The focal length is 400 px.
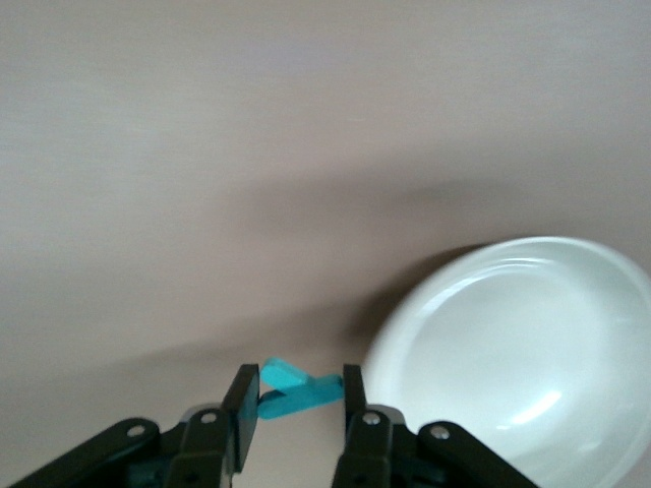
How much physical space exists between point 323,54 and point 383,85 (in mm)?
36

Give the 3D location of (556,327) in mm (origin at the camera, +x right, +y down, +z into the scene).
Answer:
(147, 53, 251)

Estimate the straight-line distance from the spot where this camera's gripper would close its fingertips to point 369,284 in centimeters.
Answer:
8.7

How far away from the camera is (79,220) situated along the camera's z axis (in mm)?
208

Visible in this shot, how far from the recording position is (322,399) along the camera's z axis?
0.525 ft

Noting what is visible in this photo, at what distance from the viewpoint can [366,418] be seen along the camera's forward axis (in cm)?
11.7

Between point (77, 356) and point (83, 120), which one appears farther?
point (77, 356)

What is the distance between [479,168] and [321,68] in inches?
4.16

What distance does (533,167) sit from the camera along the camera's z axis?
0.762ft

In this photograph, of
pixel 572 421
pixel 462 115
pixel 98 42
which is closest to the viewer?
pixel 98 42

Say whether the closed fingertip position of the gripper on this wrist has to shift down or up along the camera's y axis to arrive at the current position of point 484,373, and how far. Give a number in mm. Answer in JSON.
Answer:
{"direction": "down", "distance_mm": 23}

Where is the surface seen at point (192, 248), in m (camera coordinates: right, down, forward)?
(-0.075, 0.002, 0.218)

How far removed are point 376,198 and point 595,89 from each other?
0.143 meters

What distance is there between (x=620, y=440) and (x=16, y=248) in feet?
1.267

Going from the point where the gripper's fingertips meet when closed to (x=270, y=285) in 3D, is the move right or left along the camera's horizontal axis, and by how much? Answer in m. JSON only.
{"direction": "left", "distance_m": 0.023}

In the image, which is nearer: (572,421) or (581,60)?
(581,60)

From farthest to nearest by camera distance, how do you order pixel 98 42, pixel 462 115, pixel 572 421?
pixel 572 421 > pixel 462 115 > pixel 98 42

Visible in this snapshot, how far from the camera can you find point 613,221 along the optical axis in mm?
247

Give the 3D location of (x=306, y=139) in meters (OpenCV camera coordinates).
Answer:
(-0.012, -0.057, 0.213)

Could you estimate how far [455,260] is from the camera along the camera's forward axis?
0.780 feet

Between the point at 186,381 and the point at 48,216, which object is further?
the point at 186,381

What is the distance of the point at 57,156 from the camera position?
7.87 inches

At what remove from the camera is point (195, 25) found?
0.195m

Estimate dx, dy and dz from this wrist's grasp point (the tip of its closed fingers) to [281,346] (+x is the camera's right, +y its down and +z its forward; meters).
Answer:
(-0.017, 0.001, 0.073)

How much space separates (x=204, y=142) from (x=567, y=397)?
281 millimetres

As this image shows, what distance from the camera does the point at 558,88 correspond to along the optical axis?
225mm

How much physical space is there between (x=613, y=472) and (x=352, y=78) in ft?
0.984
